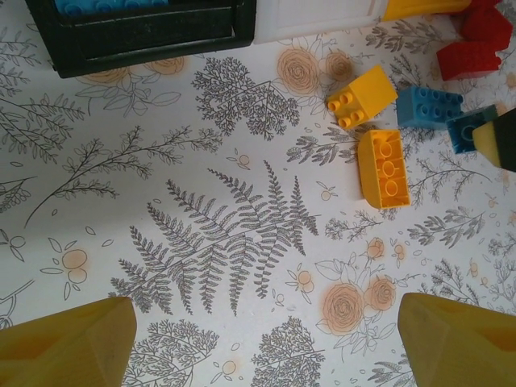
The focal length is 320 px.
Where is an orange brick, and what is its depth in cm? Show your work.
Location: (384, 168)
Opposite edges: (376, 130), (387, 208)
Size in pixels = sqrt((387 - 376)^2 + (208 - 130)^2) = 79 px
Physical size: about 6.5 cm
Distance from the camera = focal length * physical size / size in pixels = 320 * 6.5 / 79 = 26.3 cm
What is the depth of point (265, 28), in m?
0.207
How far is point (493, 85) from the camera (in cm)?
35.5
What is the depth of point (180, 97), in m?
0.218
